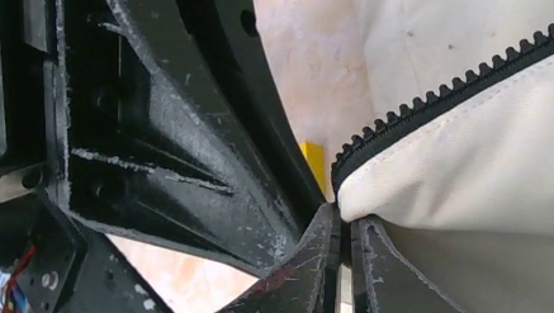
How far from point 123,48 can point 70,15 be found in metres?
0.017

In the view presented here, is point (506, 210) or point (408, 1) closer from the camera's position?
point (506, 210)

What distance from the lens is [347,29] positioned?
11.30 inches

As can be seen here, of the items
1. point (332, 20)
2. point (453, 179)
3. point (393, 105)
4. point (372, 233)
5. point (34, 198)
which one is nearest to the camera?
point (372, 233)

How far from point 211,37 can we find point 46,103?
51 millimetres

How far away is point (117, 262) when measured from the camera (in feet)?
1.339

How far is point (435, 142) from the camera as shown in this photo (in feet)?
0.430

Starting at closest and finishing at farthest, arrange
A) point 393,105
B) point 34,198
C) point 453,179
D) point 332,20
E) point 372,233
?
point 372,233, point 453,179, point 393,105, point 332,20, point 34,198

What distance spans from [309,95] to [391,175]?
16.9cm

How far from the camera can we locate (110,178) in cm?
18.0

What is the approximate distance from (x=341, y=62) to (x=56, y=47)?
0.159 meters

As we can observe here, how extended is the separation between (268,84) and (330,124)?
0.370ft

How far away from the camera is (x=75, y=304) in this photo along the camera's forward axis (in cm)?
43.6

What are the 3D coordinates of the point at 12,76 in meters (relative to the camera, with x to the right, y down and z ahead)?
(-0.073, -0.023, 0.167)

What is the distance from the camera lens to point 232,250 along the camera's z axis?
0.163 meters

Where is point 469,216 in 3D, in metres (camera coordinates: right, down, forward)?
(0.051, 0.016, 0.140)

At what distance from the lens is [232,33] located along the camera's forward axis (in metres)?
0.170

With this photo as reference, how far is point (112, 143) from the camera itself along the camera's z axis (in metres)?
0.172

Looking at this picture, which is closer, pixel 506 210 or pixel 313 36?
pixel 506 210

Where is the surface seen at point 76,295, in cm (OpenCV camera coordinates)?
(-14.7, 10.4, 44.0)

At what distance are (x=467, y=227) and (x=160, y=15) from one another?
100 millimetres

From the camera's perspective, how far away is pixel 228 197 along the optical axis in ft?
0.516

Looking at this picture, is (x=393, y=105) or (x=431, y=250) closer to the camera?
(x=431, y=250)
